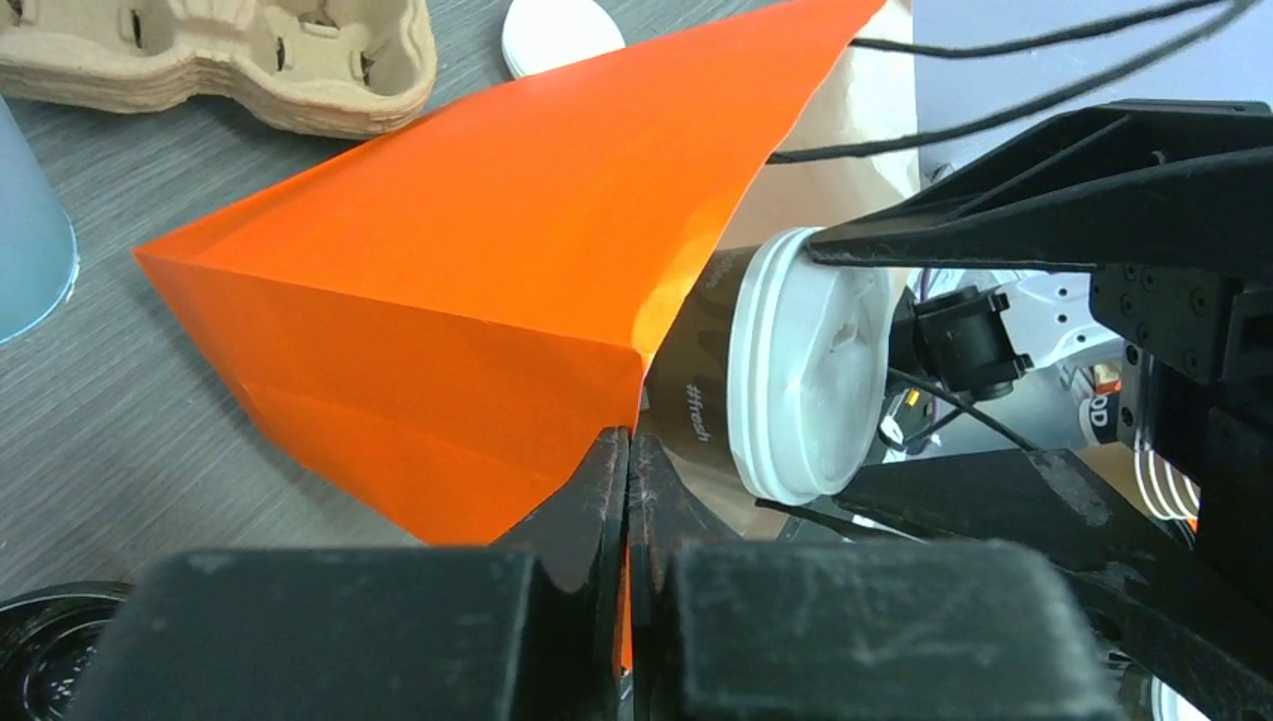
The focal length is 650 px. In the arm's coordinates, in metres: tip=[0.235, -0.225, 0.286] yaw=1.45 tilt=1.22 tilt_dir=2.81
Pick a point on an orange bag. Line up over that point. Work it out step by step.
Orange bag: pixel (427, 299)
Spot straight below the gripper: (397, 514)
Offset right in the picture ≈ -0.039 m, ignoring height (the point only appears right of the landing spot because of the viewpoint)
Offset up in the picture ≈ 0.043 m
Picture right, in the arm's axes = (cos(yaw), sin(yaw)) = (cos(1.45), sin(1.45)) = (0.121, 0.993)
Picture up, in the arm's axes = (-sin(yaw), cos(yaw)) = (-0.993, 0.121)
Move = offset right × picture right + offset up × picture up = -0.039 × (0.121, 0.993) + 0.043 × (-0.993, 0.121) = (-0.047, -0.034) m
New position = tip + move = (0.235, -0.225) + (-0.047, -0.034) = (0.188, -0.259) m
Length of the move = √((-0.047)² + (-0.034)²) = 0.058 m
Lined up to begin with (within 0.02 m)? 0.058 ≥ 0.02, so no
